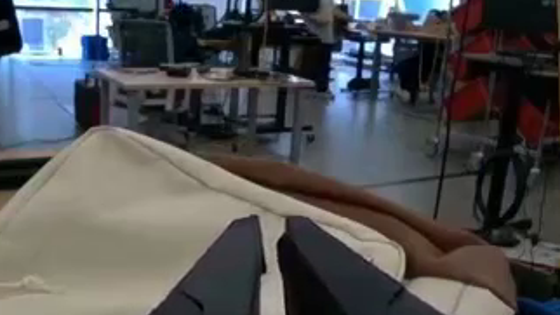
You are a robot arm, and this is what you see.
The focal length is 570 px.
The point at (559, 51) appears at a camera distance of 2.413 meters.
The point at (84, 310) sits 0.295 meters from the camera.
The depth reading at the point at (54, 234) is 0.344 meters.
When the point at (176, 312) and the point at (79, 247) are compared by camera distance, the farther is the point at (79, 247).
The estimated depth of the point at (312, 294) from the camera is 0.082 meters.
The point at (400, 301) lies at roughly 0.072 meters from the camera.
